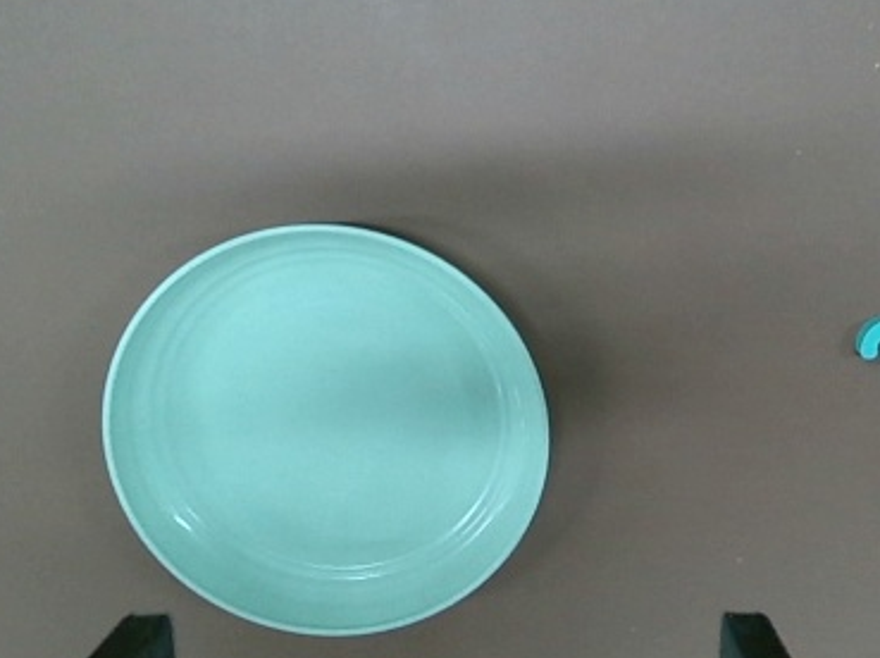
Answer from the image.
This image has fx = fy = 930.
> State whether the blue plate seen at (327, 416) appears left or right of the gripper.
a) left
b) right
a)
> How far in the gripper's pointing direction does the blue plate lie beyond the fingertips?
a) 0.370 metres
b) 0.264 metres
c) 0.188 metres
b)
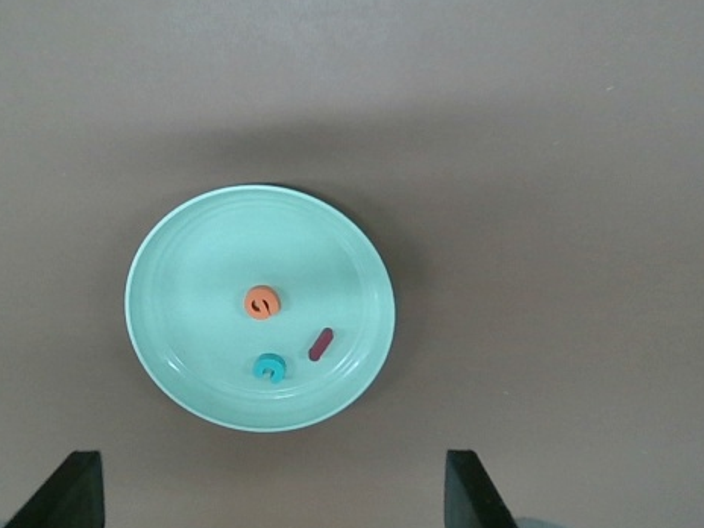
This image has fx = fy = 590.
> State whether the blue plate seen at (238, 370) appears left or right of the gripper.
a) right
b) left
b)
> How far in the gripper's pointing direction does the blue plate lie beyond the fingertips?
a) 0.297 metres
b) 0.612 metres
a)
